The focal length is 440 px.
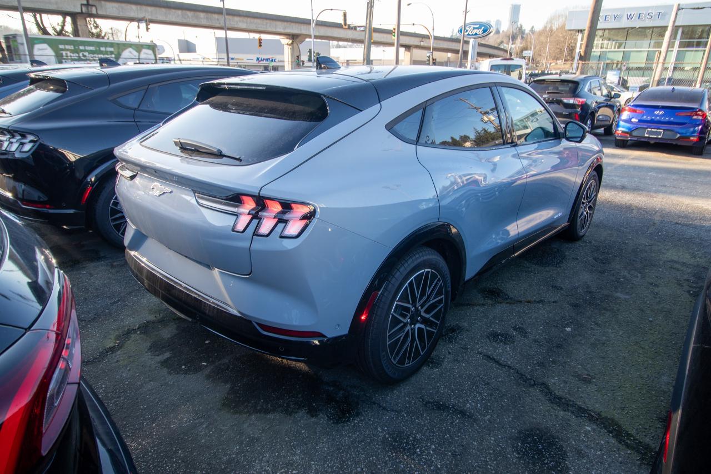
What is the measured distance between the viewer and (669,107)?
967 cm

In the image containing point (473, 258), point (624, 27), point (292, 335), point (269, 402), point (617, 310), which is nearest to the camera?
point (292, 335)

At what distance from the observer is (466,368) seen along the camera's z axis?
269 cm

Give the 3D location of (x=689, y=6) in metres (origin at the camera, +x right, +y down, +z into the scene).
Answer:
(27.20, -18.76, 35.88)

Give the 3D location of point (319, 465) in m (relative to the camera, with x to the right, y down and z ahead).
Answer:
(-0.16, 1.04, 2.00)

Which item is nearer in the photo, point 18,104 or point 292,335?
point 292,335

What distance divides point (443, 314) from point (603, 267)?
2313 mm

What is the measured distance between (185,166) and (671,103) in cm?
1127

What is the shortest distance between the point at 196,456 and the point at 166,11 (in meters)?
48.8

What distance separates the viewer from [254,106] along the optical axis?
2.40m

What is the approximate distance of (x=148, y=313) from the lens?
127 inches

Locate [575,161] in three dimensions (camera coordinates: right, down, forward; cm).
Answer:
(200, -68, 399)

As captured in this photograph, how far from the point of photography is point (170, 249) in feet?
7.54

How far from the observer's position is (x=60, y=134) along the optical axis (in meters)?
3.70

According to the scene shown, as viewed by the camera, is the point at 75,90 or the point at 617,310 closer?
the point at 617,310

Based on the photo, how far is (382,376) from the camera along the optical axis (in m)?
2.37

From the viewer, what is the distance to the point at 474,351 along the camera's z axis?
2.85 meters

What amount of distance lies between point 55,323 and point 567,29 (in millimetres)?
53811

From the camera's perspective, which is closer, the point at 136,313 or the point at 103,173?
the point at 136,313

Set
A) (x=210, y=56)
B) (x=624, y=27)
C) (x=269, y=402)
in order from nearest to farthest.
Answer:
(x=269, y=402), (x=624, y=27), (x=210, y=56)

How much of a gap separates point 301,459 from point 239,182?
4.22 feet

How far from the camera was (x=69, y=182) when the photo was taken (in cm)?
370

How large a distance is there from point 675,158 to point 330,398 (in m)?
10.5
